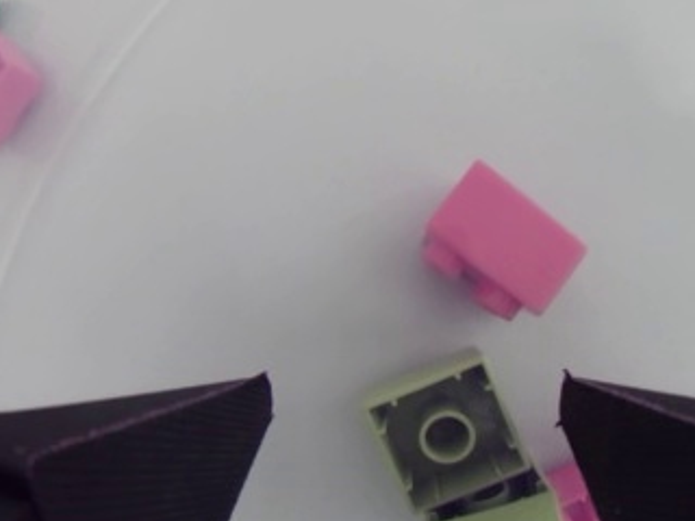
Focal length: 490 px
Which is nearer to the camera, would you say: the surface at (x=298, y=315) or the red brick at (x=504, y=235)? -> The red brick at (x=504, y=235).
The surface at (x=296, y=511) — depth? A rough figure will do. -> 0.13 m.
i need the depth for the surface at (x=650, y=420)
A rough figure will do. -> 0.06 m.
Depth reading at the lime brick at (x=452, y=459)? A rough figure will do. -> 0.11 m.
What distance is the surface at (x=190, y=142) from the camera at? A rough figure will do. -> 0.14 m.
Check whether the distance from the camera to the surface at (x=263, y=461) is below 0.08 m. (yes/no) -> No.
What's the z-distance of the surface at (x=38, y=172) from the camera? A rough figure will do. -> 0.15 m.
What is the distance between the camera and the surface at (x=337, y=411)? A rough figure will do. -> 0.13 m.
